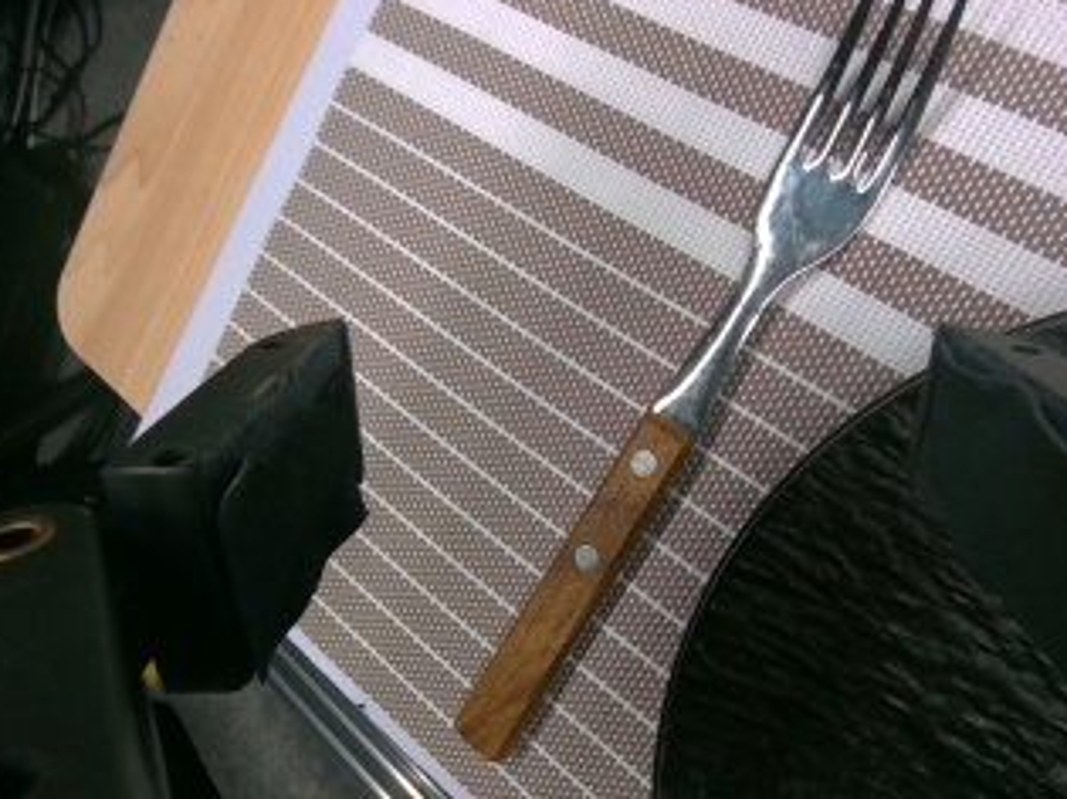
how wide the wooden handle at x=499, y=709 is?
Answer: 1.5 cm.
